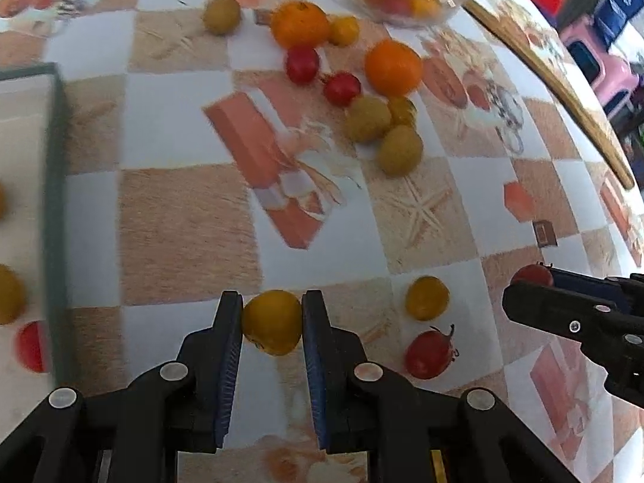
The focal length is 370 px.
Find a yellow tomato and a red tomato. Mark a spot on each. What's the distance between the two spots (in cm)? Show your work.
Yellow tomato: at (272, 323), depth: about 11.2 cm
Red tomato: at (428, 354), depth: about 14.3 cm
Offset in the image plane: about 7.5 cm
Depth offset = 14.3 - 11.2 = 3.1 cm
Distance = sqrt(offset in the image plane^2 + depth offset^2) = sqrt(7.5^2 + 3.1^2) = 8.1 cm
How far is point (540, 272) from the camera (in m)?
0.134
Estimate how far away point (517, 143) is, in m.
0.235
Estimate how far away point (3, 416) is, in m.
0.107
